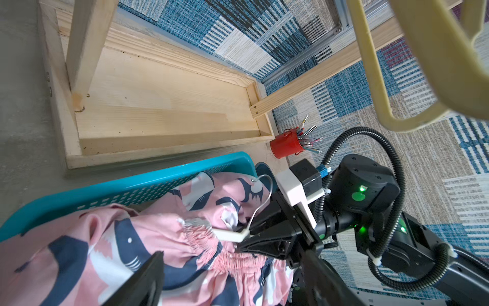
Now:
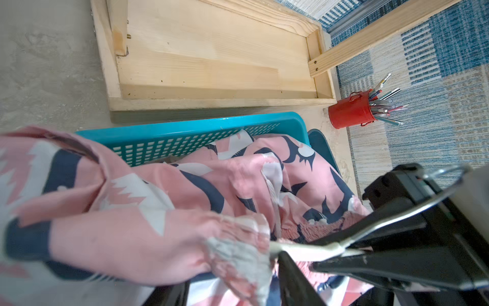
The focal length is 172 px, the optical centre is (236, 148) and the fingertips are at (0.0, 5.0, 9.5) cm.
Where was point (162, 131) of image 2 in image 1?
[129, 184]
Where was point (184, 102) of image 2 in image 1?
[145, 152]
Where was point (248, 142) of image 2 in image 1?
[208, 181]
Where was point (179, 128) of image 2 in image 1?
[145, 179]
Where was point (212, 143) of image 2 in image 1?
[176, 188]
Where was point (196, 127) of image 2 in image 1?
[160, 176]
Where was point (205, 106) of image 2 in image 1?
[165, 153]
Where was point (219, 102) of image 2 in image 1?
[178, 149]
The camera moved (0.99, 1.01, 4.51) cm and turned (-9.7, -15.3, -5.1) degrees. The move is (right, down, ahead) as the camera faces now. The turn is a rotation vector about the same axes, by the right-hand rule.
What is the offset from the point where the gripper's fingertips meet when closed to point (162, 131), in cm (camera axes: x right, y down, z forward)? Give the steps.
Same point in image 1: (129, 184)
Lens distortion: small
With the camera's turn undone = (129, 184) rotated by (9.7, 15.3, 5.1) degrees = (185, 145)
Shift in x = 185 - 162 = 23 px
Pixels from centre = 185 - 236 = -51 px
Depth = (focal length * move right - pixels from centre * move ahead) / shift = (172 * 0.99 - (-51) * 4.51) / 23 = (170.28 - (-230.01)) / 23 = 400.29 / 23 = 17.4 cm
Right of the camera = (x - centre x) * depth / focal length = (162 - 236) * 17.4 / 172 = -7.5 cm
Down from the camera = (y - centre y) * depth / focal length = (131 - 148) * 17.4 / 172 = -1.7 cm
From the fingertips = (right, down, depth) - fingertips = (-7.5, -1.7, 17.4) - (0.0, 5.0, 9.5) = (-7.5, -6.7, 7.9) cm
Between the fingers? no
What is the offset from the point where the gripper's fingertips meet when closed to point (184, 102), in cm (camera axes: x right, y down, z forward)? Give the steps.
Same point in image 1: (145, 152)
Lens distortion: small, but non-square pixels can throw off triangulation
Depth: about 23.9 cm
Right of the camera: about -7.3 cm
Down from the camera: about -6.0 cm
From the fingertips = (right, down, depth) - fingertips = (-7.3, -6.0, 23.9) - (0.0, 5.0, 9.5) = (-7.3, -11.0, 14.4) cm
Between the fingers? no
